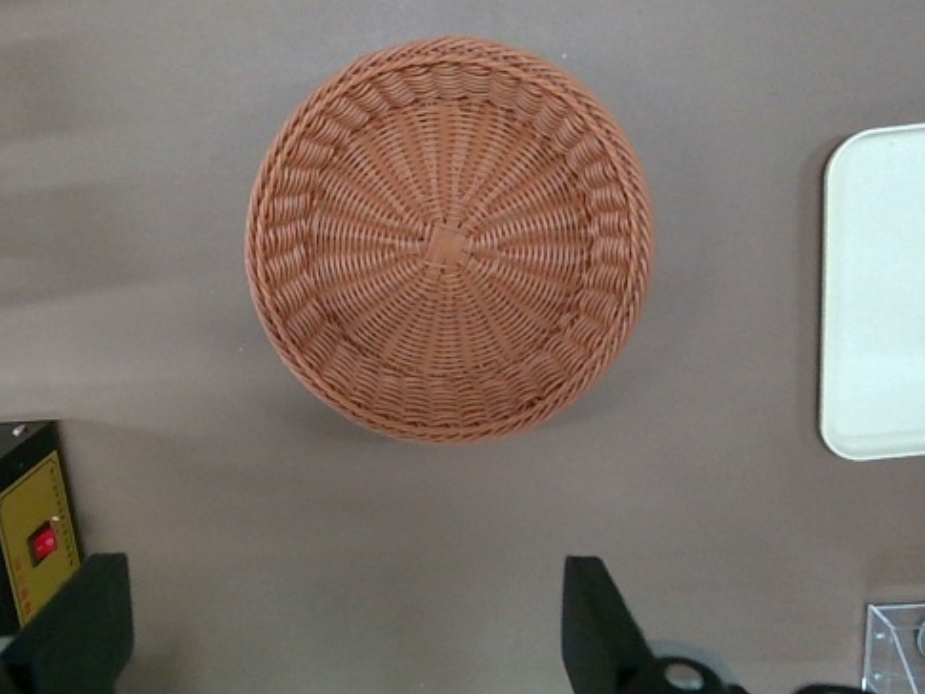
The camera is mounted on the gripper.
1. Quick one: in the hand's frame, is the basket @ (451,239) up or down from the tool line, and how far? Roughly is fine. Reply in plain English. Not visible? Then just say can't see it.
The gripper's vertical error to the basket @ (451,239), expressed in its own frame, is 2 in up.
